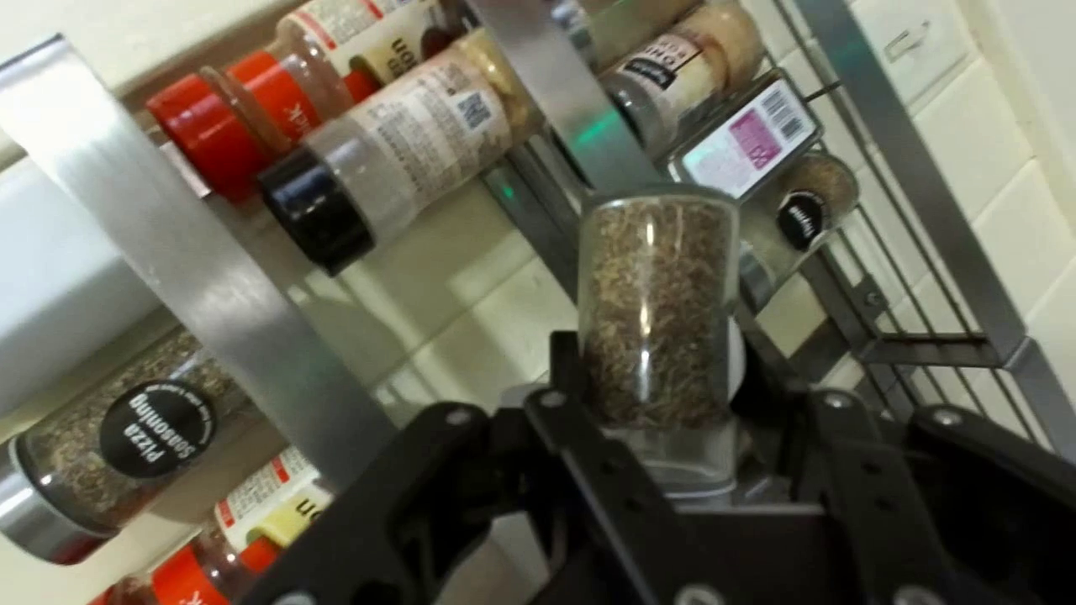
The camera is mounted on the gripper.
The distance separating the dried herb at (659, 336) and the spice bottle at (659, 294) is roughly 0.010 m.
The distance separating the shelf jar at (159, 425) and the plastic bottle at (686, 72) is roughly 0.246 m.
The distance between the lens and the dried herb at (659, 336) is 0.149 m.
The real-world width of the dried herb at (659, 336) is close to 0.037 m.
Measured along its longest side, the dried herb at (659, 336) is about 0.056 m.
